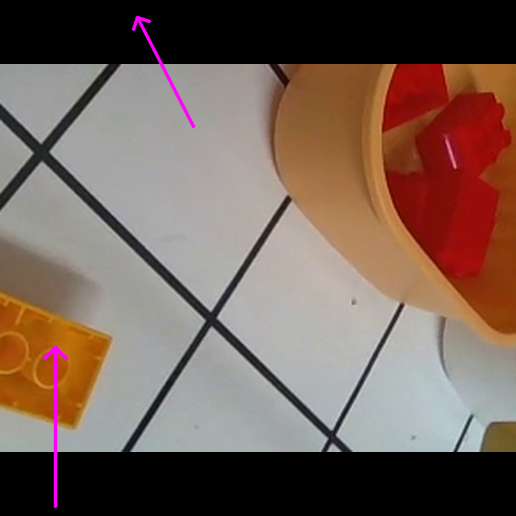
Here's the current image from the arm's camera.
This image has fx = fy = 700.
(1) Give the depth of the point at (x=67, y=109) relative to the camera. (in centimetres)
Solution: 23.3 centimetres
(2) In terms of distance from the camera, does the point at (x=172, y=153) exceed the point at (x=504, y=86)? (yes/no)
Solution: No
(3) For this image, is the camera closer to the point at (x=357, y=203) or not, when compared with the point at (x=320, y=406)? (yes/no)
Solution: Yes
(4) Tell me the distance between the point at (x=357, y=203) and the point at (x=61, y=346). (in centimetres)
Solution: 11.5 centimetres
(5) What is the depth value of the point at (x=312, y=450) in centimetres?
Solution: 33.7 centimetres
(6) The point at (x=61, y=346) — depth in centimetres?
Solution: 22.0 centimetres
